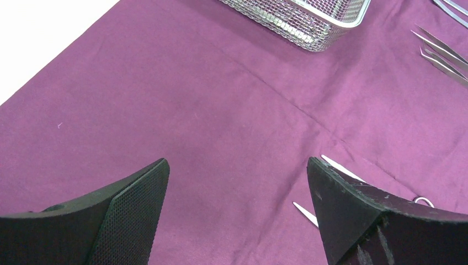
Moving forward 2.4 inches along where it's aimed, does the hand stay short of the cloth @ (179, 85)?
yes
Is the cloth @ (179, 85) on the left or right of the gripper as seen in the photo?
left
